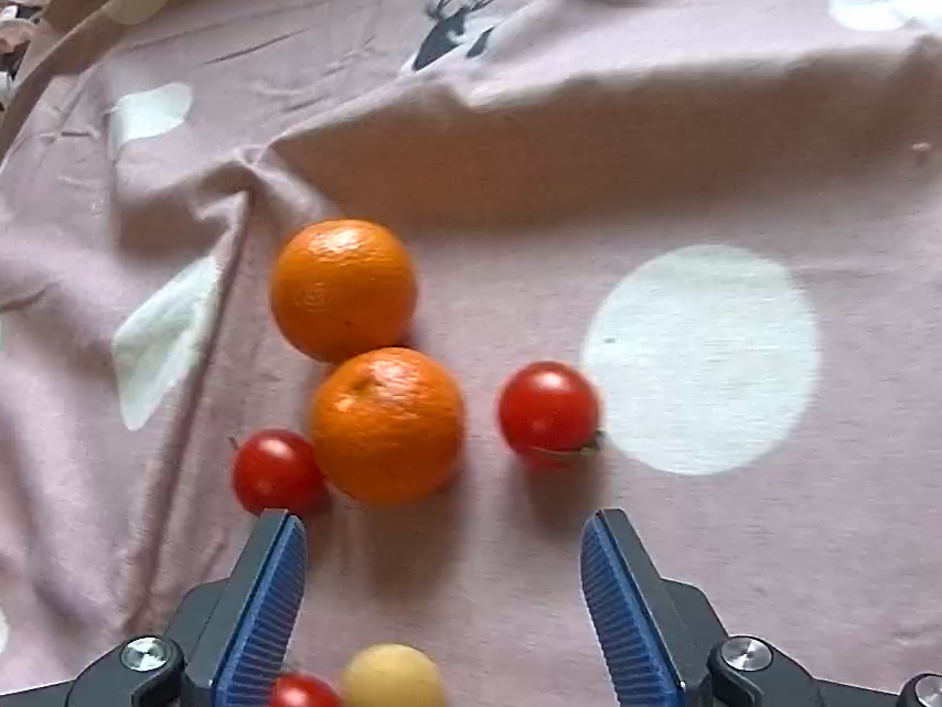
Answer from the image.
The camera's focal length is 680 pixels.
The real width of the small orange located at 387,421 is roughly 1.6 inches.
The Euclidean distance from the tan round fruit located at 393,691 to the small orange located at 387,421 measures 2.7 inches.
